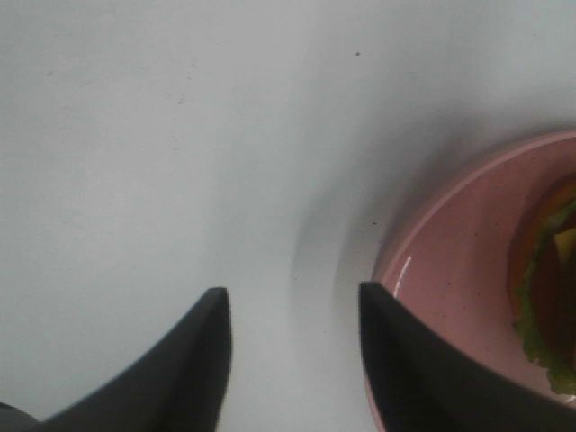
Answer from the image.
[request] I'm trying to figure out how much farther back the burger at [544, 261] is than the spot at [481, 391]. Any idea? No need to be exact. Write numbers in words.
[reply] Fourteen centimetres.
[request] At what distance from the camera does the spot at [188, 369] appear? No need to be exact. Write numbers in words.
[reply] Eight centimetres.
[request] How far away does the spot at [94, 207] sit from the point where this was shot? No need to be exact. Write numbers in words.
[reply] Twenty-two centimetres.
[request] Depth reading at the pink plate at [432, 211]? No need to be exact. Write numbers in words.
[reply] Twenty-two centimetres.
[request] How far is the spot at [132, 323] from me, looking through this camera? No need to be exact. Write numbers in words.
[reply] Twenty-three centimetres.
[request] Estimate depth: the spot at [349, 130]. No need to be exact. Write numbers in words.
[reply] Twenty-two centimetres.
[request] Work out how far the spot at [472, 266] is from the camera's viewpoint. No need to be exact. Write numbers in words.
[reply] Twenty-three centimetres.
